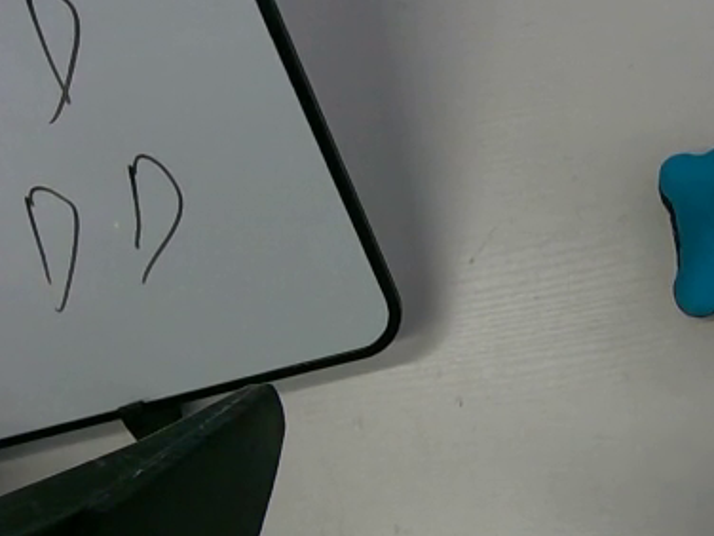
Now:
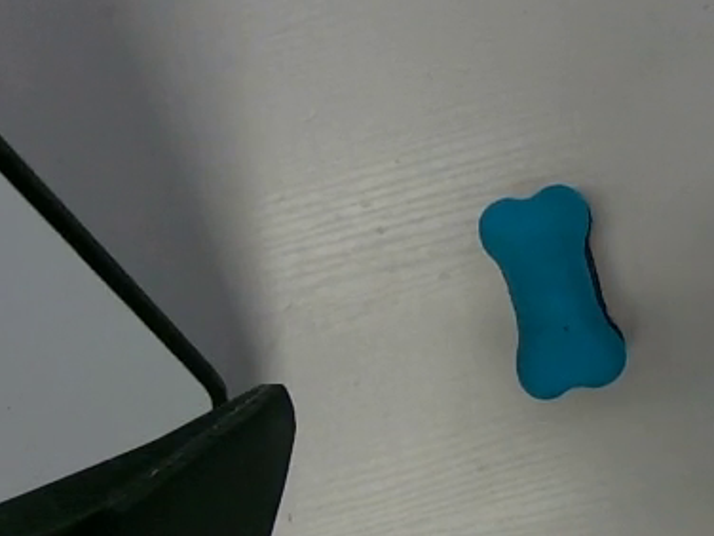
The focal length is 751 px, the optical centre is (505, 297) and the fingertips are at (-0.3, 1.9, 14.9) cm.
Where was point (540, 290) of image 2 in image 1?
[702, 224]
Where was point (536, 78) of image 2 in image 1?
out of view
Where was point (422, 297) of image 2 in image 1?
[601, 232]
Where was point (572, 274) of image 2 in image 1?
out of view
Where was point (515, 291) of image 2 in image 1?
[680, 226]
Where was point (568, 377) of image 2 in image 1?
out of view
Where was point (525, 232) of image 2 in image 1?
[695, 178]
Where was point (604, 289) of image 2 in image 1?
out of view
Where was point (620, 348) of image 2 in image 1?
out of view
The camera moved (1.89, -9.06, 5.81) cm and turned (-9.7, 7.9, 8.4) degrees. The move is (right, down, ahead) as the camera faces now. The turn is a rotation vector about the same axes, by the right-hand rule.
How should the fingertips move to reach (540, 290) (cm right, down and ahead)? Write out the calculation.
In image 1: (702, 224)
Lens distortion: small
Corrected for the turn = (702, 224) rotated by (9.7, -7.9, -8.4) degrees = (577, 75)
Parallax in y = 75 - 290 = -215 px
Pixels from centre = 75 - 297 = -222 px
Depth = (focal length · move down - pixels from centre · move ahead) / parallax = (751 · (-9.06) - (-222) · 5.81) / (-215) = (-6804.06 - (-1289.82)) / (-215) = -5514.24 / (-215) = 25.6 cm
Right of the camera = (x - centre x) · depth / focal length = (540 - 505) · 25.6 / 751 = 1.2 cm
Down from the camera = (y - centre y) · depth / focal length = (290 - 297) · 25.6 / 751 = -0.2 cm
Offset = (right, down, depth) - fingertips = (1.2, -0.2, 25.6) - (-0.3, 1.9, 14.9) = (1.5, -2.1, 10.7) cm
Between the fingers? no
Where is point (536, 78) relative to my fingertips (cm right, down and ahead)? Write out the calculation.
In image 1: out of view, so can't triangulate
Estimated depth ≈ 27.1 cm
Right of the camera = (x - centre x) · depth / focal length = (536 - 505) · 27.1 / 751 = 1.1 cm
Down from the camera = (y - centre y) · depth / focal length = (78 - 297) · 27.1 / 751 = -7.9 cm
Offset = (right, down, depth) - fingertips = (1.1, -7.9, 27.1) - (-0.3, 1.9, 14.9) = (1.4, -9.8, 12.2) cm
Between the fingers? no
